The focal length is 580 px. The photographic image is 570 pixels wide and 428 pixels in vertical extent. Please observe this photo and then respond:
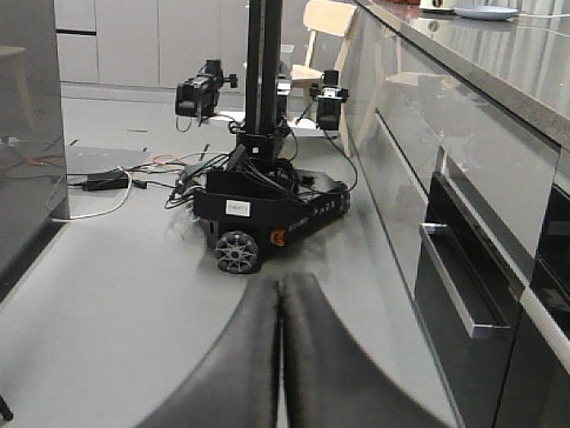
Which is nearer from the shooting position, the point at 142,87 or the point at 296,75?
the point at 296,75

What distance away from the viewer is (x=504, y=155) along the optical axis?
3.418 ft

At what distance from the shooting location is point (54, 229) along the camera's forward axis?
213.5 cm

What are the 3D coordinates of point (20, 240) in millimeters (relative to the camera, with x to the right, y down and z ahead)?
(-831, 82, 1846)

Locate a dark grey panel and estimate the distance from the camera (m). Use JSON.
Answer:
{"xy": [12, 122], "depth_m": 1.697}

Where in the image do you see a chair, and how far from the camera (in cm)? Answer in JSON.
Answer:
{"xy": [329, 18], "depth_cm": 303.6}

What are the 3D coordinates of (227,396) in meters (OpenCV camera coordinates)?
(-0.007, 0.023, 0.076)

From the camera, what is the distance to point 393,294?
191.4cm

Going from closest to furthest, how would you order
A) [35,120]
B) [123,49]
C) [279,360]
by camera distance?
[279,360] → [35,120] → [123,49]

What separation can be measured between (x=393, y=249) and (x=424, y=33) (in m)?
0.819

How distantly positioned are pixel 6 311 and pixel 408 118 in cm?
133.3

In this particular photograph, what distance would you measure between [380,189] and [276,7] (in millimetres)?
843

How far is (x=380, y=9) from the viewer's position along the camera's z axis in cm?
223.9

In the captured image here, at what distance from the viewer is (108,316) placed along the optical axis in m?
1.706

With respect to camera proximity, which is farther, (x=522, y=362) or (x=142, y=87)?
(x=142, y=87)

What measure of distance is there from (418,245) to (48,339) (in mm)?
1057

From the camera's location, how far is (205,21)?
3.817 metres

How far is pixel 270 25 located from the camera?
1982 mm

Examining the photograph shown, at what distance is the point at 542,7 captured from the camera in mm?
2300
